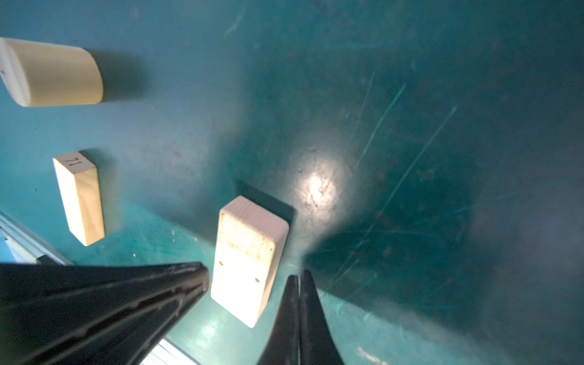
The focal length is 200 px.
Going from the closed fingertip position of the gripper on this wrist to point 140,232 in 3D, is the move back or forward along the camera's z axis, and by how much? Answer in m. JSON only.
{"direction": "forward", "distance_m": 0.064}

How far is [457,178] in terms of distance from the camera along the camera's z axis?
6.2 cm

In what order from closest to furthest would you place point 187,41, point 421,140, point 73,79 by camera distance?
point 421,140
point 187,41
point 73,79

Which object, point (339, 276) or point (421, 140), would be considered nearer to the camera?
point (421, 140)

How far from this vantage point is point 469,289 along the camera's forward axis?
7.0 cm

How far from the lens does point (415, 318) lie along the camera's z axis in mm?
82

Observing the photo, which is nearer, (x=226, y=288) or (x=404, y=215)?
(x=404, y=215)

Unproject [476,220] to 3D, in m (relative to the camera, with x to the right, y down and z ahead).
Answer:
(0.056, 0.015, 0.063)

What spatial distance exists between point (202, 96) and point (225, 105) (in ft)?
0.043

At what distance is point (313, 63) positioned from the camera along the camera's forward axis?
69 mm

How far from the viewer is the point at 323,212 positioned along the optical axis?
0.277ft

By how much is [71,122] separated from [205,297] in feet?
0.514

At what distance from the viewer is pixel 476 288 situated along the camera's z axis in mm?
69

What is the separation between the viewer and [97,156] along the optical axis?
151 millimetres

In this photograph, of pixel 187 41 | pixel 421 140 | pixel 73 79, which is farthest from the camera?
pixel 73 79

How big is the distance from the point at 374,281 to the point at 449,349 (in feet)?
0.117

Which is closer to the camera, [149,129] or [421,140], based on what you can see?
[421,140]

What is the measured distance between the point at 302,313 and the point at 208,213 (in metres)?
0.073

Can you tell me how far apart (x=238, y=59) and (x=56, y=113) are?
0.591 ft

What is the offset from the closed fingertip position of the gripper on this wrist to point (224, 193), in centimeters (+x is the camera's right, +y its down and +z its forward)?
(-3.5, -3.8, 1.2)

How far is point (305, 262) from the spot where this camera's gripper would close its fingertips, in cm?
1.1

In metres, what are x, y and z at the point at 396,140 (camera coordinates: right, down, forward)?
(0.032, -0.008, 0.065)

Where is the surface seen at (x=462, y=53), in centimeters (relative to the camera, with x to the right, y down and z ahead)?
(4.3, -2.8, 5.3)

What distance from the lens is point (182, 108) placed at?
10.0 cm

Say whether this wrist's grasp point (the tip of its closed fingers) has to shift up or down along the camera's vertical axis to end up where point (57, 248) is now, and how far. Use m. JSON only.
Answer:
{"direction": "down", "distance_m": 0.051}

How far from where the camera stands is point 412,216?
0.070m

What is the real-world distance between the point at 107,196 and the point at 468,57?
0.229m
